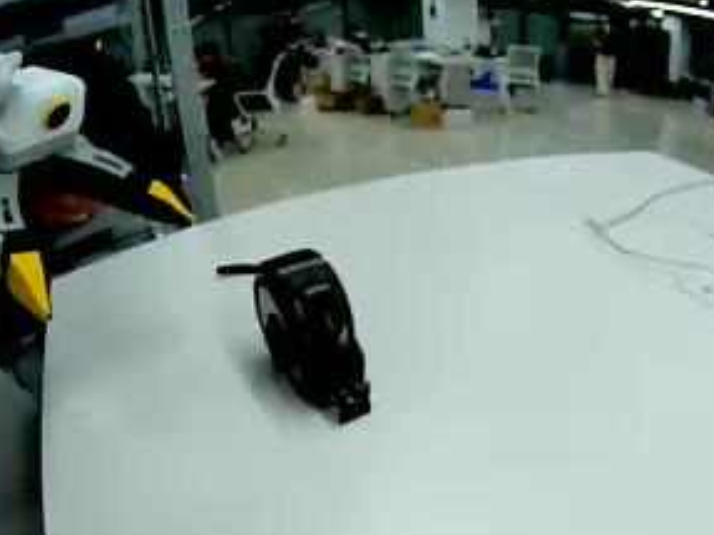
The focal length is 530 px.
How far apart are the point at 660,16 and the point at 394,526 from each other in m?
6.366

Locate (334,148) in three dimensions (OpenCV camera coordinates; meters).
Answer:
(-0.148, -0.797, 3.430)

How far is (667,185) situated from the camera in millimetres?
763

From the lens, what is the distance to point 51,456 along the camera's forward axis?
0.968 feet

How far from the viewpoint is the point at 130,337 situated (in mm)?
427

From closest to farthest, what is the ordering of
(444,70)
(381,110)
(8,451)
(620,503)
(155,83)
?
(620,503), (8,451), (155,83), (444,70), (381,110)

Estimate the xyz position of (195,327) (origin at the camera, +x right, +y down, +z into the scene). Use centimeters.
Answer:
(-13.3, 4.5, 41.8)

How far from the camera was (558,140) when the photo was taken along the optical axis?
131.87 inches

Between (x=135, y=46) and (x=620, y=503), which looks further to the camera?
(x=135, y=46)

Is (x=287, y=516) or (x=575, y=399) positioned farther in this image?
(x=575, y=399)

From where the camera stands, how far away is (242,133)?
396.8 cm

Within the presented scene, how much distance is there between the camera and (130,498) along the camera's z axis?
26.0 cm

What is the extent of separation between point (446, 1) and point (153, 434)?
5.568m

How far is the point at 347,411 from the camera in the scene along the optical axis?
0.310 meters

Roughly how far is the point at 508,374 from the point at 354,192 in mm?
393

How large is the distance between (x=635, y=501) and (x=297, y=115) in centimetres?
457.0

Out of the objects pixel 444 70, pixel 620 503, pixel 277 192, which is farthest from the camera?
pixel 444 70

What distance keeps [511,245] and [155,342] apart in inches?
13.90

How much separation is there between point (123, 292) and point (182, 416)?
0.803 feet

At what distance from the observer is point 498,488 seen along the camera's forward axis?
0.257 meters

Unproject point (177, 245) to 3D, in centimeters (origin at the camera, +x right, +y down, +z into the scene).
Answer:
(-21.3, -3.4, 61.2)

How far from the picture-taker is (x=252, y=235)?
0.594m

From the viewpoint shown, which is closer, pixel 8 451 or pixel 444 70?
pixel 8 451
